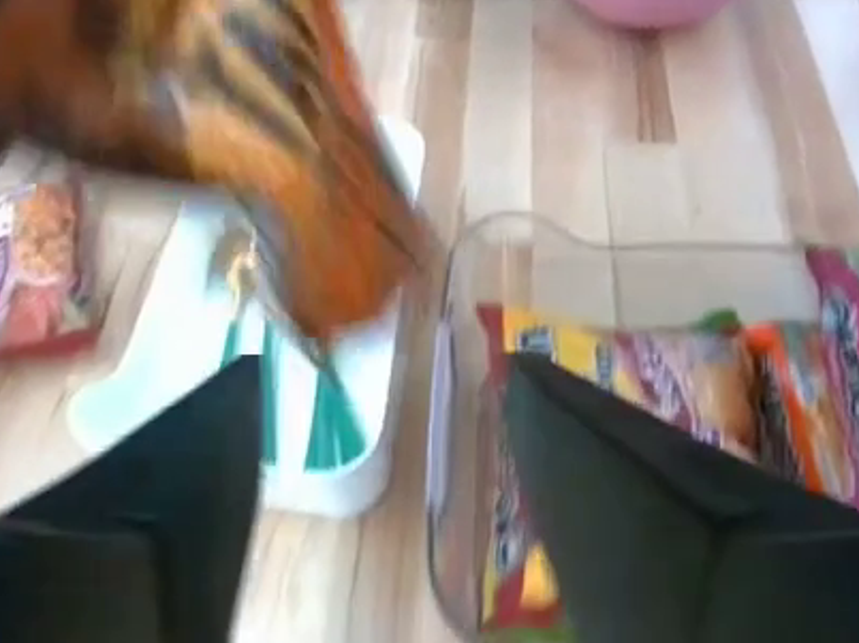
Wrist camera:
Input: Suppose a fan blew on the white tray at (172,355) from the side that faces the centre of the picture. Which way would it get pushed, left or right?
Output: Left.
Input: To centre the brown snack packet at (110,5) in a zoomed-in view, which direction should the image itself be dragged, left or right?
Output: Right.
